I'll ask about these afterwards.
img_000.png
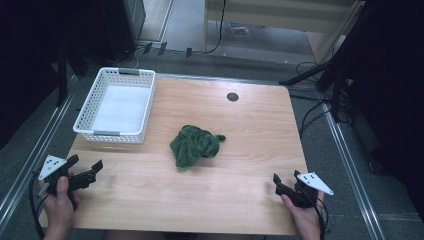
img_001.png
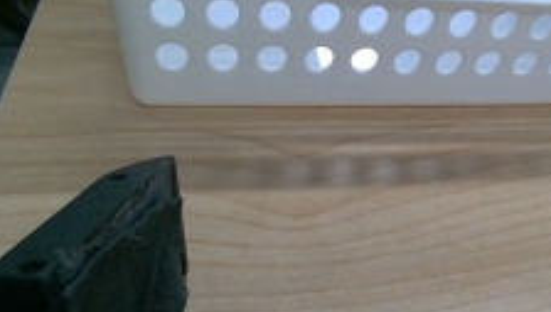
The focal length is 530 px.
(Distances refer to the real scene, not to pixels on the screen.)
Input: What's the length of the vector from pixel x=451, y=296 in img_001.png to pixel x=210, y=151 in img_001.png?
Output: Approx. 8 centimeters
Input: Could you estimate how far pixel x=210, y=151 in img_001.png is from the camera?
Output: Approx. 17 centimeters
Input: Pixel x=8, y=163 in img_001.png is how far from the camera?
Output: Approx. 16 centimeters
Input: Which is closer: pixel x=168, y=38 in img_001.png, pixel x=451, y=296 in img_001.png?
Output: Pixel x=451, y=296 in img_001.png
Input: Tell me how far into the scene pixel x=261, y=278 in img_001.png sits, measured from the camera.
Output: Approx. 14 centimeters
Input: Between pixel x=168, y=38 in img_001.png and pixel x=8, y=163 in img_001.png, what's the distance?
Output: Approx. 6 centimeters
